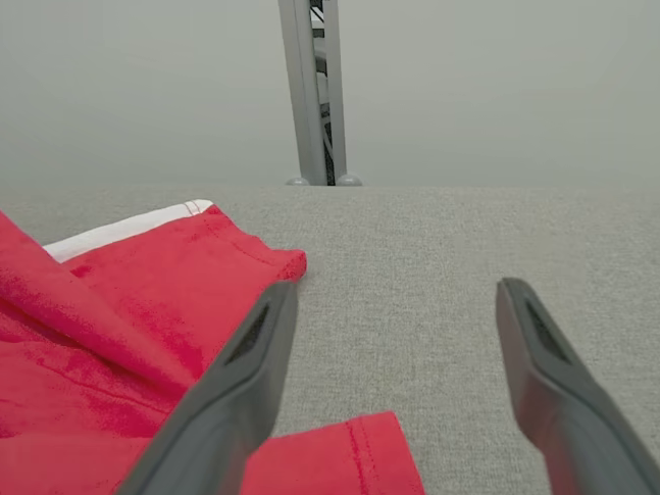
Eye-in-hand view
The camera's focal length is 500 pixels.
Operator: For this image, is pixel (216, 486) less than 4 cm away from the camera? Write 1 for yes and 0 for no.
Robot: 0
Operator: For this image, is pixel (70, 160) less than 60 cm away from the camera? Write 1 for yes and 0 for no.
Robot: 0
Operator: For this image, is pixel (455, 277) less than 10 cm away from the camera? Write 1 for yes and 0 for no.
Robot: 0
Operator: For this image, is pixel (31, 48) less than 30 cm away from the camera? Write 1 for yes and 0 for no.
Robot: 0
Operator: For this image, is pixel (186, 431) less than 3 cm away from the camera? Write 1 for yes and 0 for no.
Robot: 0
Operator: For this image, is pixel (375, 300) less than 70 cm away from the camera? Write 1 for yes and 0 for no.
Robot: 1
